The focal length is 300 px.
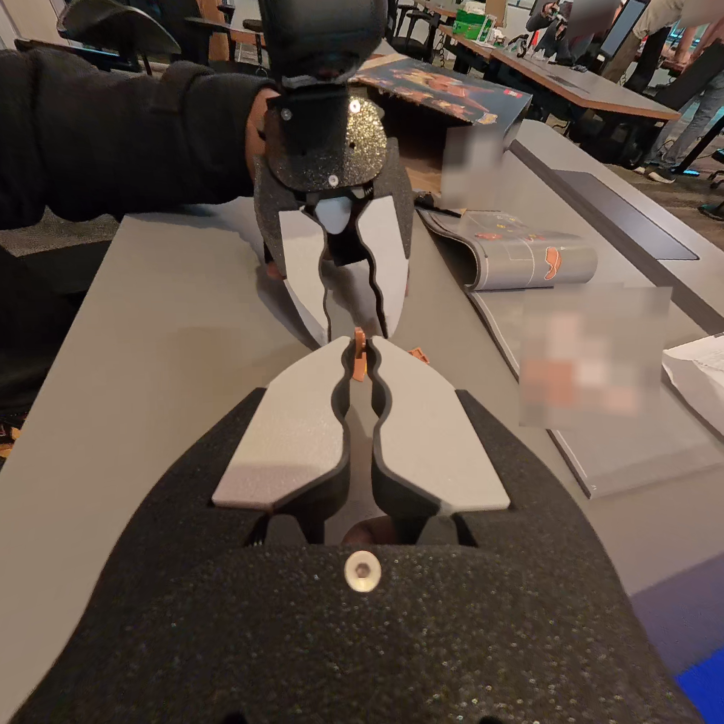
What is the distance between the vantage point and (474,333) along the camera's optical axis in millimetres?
265

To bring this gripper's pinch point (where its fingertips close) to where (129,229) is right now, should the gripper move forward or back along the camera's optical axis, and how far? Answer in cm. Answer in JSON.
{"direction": "forward", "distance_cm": 13.7}

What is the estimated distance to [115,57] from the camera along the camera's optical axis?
1.288 feet

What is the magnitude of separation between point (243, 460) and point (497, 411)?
0.195 metres

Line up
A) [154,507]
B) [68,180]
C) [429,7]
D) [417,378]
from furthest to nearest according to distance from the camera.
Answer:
[429,7] → [68,180] → [417,378] → [154,507]

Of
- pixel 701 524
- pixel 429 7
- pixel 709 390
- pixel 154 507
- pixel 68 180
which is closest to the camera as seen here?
pixel 154 507

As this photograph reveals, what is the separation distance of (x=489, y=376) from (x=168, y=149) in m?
0.316

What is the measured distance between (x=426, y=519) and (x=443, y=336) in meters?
0.206

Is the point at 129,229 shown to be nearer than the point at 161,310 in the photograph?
No

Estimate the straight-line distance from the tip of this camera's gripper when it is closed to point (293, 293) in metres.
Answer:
0.079

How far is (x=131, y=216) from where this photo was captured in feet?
0.961

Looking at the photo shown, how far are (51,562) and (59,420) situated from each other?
0.075 meters

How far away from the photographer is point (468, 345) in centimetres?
25.5

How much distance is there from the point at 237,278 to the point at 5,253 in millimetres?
178

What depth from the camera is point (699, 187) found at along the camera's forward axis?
3293 mm

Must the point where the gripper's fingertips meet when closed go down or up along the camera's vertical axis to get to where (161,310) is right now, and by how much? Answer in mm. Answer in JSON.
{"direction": "up", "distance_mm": 30}

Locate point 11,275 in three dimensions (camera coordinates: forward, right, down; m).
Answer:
(0.229, -0.264, -0.065)

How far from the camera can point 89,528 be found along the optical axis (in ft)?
0.483

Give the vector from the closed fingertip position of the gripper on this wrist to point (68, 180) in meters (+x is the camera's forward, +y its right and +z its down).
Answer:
(0.120, -0.255, -0.148)

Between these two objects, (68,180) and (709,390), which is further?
(68,180)

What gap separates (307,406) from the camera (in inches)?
3.48

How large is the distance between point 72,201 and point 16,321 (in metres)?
0.138

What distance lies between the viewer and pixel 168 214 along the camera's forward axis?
30.2cm

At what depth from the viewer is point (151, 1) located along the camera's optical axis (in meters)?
2.627

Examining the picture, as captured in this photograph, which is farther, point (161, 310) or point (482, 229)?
point (482, 229)

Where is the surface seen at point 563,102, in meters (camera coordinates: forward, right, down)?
(1.928, 1.279, -1.650)

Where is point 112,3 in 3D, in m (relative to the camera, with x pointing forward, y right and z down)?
(0.343, -0.282, -0.404)
